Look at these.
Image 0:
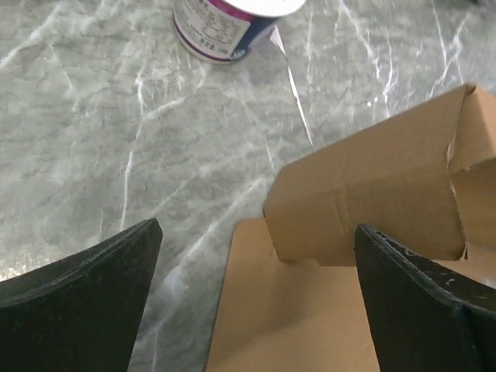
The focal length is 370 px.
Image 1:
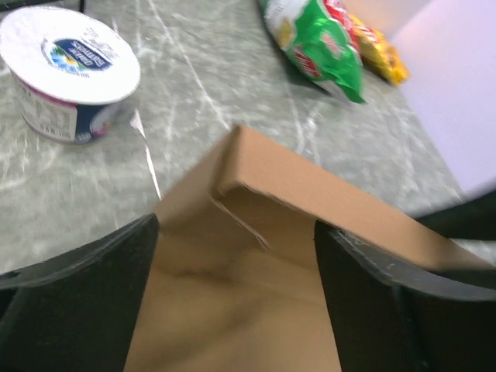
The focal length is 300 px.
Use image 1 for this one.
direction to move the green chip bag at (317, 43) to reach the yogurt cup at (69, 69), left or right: left
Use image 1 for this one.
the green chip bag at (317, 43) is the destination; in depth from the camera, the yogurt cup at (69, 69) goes farther
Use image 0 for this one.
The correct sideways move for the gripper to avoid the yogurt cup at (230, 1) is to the right.
